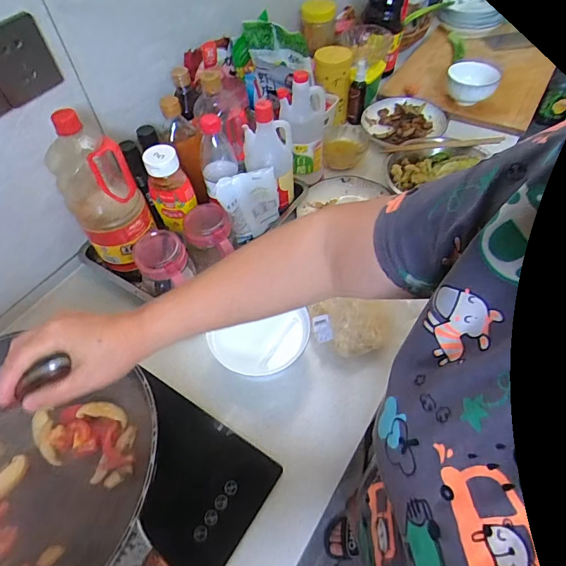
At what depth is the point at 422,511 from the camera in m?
0.254

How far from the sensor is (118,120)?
67.4 centimetres

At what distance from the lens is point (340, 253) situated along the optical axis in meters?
0.359

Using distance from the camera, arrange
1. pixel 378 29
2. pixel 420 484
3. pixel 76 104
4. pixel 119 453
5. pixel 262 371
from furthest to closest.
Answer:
pixel 378 29, pixel 76 104, pixel 262 371, pixel 119 453, pixel 420 484

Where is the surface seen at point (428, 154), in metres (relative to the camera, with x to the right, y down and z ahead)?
(0.317, -0.281, 0.869)

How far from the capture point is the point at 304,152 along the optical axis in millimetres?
808

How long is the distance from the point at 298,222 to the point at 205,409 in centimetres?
34.5

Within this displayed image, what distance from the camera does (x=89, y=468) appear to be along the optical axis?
0.474 metres

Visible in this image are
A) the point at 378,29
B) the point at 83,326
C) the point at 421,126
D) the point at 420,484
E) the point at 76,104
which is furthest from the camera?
the point at 378,29

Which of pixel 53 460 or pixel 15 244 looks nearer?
pixel 53 460

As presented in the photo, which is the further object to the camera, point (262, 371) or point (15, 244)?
point (15, 244)

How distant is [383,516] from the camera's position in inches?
14.70

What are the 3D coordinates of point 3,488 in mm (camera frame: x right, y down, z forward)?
(-327, 240, 467)

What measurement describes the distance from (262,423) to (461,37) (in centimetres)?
138.7

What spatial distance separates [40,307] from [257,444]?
0.421 metres

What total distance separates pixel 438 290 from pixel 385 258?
0.064 m

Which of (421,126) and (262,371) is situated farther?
(421,126)

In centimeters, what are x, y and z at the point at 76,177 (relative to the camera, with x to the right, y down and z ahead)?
(-29.7, -15.2, 57.3)

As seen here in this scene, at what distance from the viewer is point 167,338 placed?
0.362 meters

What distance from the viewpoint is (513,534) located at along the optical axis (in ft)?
0.707

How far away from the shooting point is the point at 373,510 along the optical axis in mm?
397

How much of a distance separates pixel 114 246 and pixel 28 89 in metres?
0.246

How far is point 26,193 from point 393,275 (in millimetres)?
590
